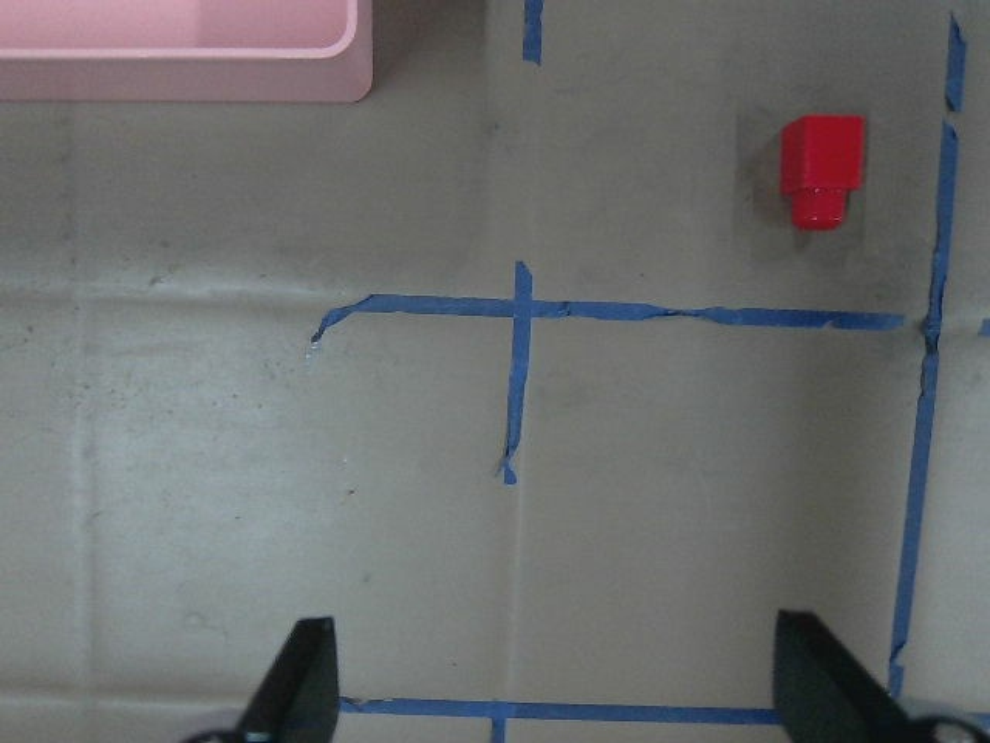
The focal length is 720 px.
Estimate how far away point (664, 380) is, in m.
0.414
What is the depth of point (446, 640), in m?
0.427
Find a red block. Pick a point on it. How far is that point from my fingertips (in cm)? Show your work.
Where the fingertips would meet: at (551, 630), depth: about 16.0 cm
Red block: at (823, 146), depth: about 37.1 cm
Forward = object depth - fingertip depth = 37.1 - 16.0 = 21.1 cm
Right of the fingertips: about 15.6 cm
Down from the fingertips: about -17.4 cm
Straight-line distance = sqrt(forward^2 + right^2 + down^2) = sqrt(21.1^2 + 15.6^2 + (-17.4)^2) = 31.5 cm
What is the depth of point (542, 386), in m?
0.413
